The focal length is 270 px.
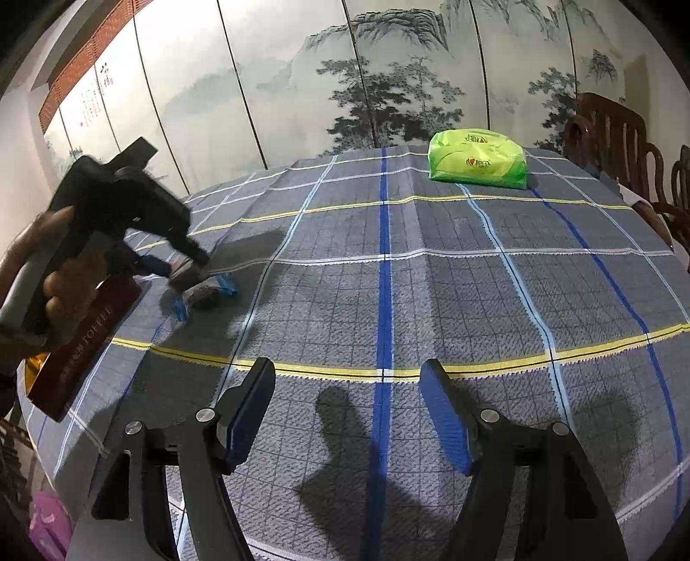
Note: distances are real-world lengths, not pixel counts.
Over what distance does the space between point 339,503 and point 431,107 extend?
3.709 feet

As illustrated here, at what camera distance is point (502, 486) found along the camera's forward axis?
1.69 inches

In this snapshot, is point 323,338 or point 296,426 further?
point 323,338

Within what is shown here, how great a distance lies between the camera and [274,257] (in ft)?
0.840

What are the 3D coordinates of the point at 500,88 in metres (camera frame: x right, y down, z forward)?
(0.622, -0.824, 0.697)

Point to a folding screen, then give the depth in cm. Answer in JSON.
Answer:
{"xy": [345, 78], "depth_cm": 75.3}

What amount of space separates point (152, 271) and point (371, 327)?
237 mm

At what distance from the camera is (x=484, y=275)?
0.595 feet

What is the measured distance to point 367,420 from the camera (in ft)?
0.410

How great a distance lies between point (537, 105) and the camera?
0.696 m

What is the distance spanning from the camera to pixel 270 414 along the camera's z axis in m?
0.136

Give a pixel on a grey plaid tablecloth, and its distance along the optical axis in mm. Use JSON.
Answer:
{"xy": [453, 294], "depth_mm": 174}

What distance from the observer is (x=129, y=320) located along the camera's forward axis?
0.238m

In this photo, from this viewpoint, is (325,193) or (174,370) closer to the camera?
(174,370)

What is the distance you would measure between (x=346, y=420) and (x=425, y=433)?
0.041 meters

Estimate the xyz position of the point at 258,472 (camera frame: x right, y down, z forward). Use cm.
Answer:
(-4.6, 9.5, 11.1)

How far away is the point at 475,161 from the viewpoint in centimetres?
27.7

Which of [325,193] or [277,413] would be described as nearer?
[277,413]

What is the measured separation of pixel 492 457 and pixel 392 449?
67mm
